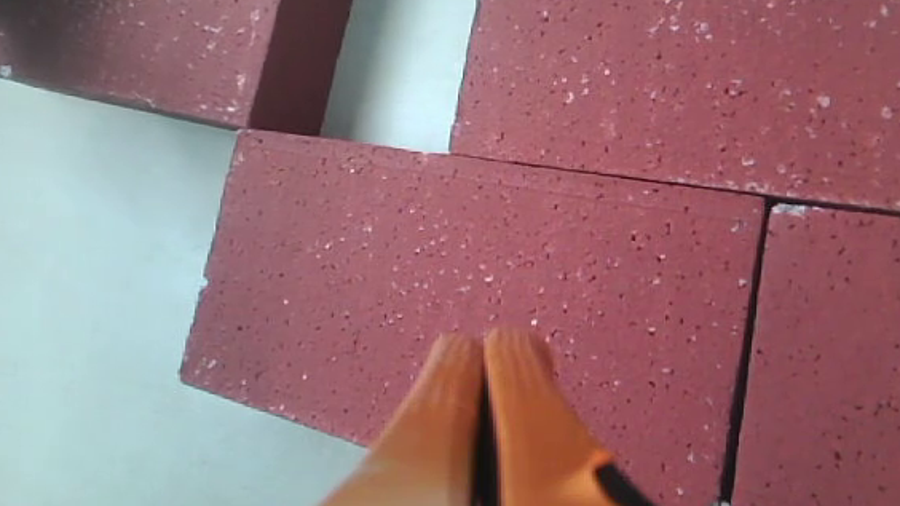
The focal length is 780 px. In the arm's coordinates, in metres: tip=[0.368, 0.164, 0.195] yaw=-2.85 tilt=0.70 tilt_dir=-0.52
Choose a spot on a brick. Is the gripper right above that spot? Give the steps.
Brick: at (774, 27)
Going straight down, the gripper lands at: (725, 338)
Gap right in the image ~ 0.017 m
Gap up in the image ~ 0.106 m
Image right, in the arm's axes = (cos(yaw), sin(yaw)) = (cos(-2.85), sin(-2.85)) = (-0.958, -0.287)
Image up, in the arm's axes = (-sin(yaw), cos(yaw)) = (0.287, -0.958)
Move = gap right * image right + gap up * image up = 0.017 * (-0.958, -0.287) + 0.106 * (0.287, -0.958) = (0.014, -0.106) m
New position = tip + move = (0.368, 0.164) + (0.014, -0.106) = (0.382, 0.058) m
Distance to move = sqrt(0.014**2 + (-0.106)**2) = 0.107 m
Lined up (within 0.02 m)? 0.107 >= 0.02, so no
